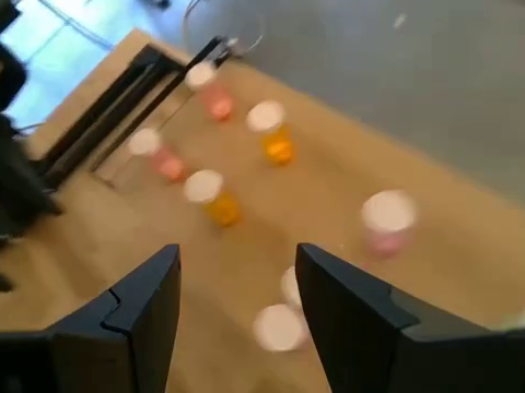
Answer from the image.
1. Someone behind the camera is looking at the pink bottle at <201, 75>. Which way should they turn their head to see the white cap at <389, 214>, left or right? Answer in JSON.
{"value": "right"}
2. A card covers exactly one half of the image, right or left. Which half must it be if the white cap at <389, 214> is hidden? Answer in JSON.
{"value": "right"}
